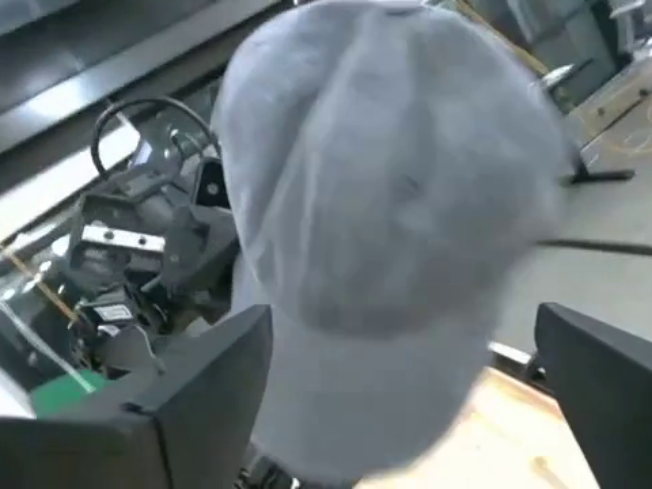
<question>Is it more than 0.26 metres from the camera to the spot at pixel x=337, y=254? Answer yes or no.</question>
<answer>no</answer>
<question>Say whether the spot at pixel x=197, y=276 sits closer to the lens than the spot at pixel x=44, y=363 does. Answer yes or no.</question>
<answer>yes</answer>
<question>What's the depth to the spot at pixel x=76, y=101?</question>
<answer>approximately 3.074 metres</answer>
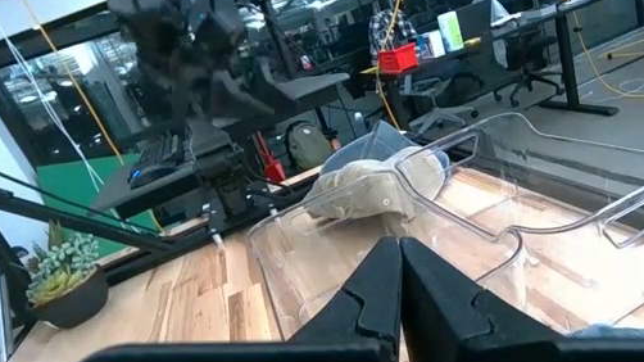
<question>Is it more than 2 metres from the camera to the spot at pixel x=40, y=111? Answer yes or no.</question>
<answer>yes</answer>
<question>Say whether the spot at pixel x=14, y=16 sits closer to the lens than the spot at pixel x=193, y=336 does. Answer yes or no.</question>
<answer>no</answer>
<question>What's the depth to the spot at pixel x=26, y=44?</question>
<answer>approximately 3.311 metres</answer>
